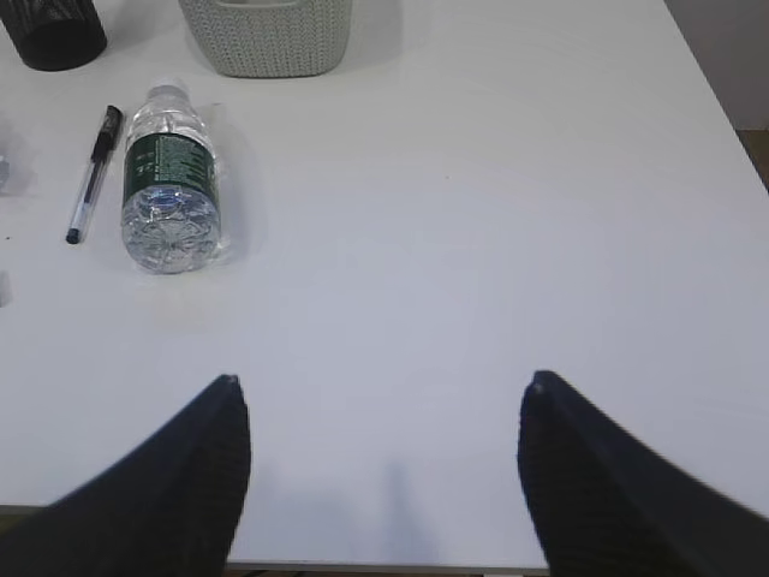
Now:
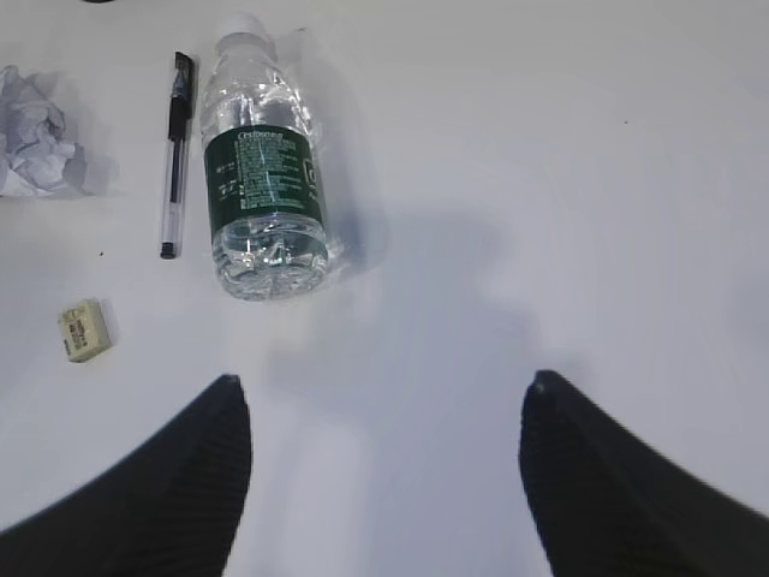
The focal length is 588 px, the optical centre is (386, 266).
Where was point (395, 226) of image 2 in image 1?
[275, 229]
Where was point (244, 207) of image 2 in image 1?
[157, 179]
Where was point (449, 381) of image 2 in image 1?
[307, 332]
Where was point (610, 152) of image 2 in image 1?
[435, 192]
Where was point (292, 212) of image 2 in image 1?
[196, 190]
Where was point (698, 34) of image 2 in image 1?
[493, 131]
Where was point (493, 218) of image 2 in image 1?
[351, 226]
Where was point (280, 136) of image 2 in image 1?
[193, 145]
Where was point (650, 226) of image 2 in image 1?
[460, 236]
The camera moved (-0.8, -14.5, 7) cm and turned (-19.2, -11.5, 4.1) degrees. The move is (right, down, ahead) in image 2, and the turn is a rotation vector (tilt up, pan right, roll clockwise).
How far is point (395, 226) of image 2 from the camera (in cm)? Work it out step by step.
Match in image 1: (275, 229)
Lens distortion: small
Without the rotation = (275, 229) rotated by (19.2, 11.5, -4.1) degrees = (381, 26)
Shift in y = 26 - 226 = -200 px
Pixels from centre = 26 - 266 = -240 px
Depth = (focal length · move down - pixels from centre · move ahead) / shift = (588 · (-14.5) - (-240) · 7) / (-200) = (-8526 - (-1680)) / (-200) = -6846 / (-200) = 34.2 cm
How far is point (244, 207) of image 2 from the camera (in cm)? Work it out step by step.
Match in image 1: (157, 179)
Lens distortion: small
Without the rotation = (157, 179) rotated by (19.2, 11.5, -4.1) degrees = (256, -15)
Shift in y = -15 - 207 = -222 px
Pixels from centre = -15 - 266 = -281 px
Depth = (focal length · move down - pixels from centre · move ahead) / shift = (588 · (-14.5) - (-281) · 7) / (-222) = (-8526 - (-1967)) / (-222) = -6559 / (-222) = 29.5 cm
